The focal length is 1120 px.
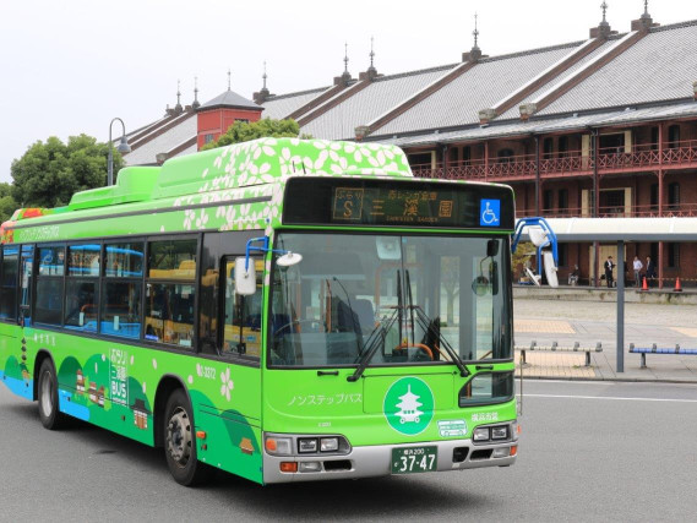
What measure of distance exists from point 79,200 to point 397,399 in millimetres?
6208

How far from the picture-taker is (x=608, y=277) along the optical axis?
5450 cm

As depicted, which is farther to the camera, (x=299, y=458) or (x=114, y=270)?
(x=114, y=270)

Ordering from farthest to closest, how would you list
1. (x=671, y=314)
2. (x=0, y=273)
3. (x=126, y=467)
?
(x=671, y=314), (x=0, y=273), (x=126, y=467)

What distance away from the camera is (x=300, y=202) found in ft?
27.2

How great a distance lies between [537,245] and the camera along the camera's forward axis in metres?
8.98

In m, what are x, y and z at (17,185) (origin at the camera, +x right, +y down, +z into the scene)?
(-19.69, -4.52, 66.72)

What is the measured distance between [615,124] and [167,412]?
48.0 m

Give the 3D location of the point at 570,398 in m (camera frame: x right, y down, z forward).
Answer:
(3.35, 2.07, 16.99)

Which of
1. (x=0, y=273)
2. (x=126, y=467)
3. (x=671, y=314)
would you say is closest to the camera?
(x=126, y=467)

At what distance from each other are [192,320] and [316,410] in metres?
1.79

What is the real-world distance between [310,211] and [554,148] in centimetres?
5436

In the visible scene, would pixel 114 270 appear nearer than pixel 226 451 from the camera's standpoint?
No

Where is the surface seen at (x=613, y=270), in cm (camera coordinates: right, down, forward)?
(1353, 44, 5744)

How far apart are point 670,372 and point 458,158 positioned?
45.8m

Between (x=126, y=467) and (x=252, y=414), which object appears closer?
(x=252, y=414)

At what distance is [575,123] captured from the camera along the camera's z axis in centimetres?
5734

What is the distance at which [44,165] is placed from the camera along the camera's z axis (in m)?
65.5

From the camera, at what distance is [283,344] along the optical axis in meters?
8.19

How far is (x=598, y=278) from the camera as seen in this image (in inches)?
2153

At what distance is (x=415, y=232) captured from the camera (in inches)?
342

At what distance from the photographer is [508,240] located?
9.12 meters

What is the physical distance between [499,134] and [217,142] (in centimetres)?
1505
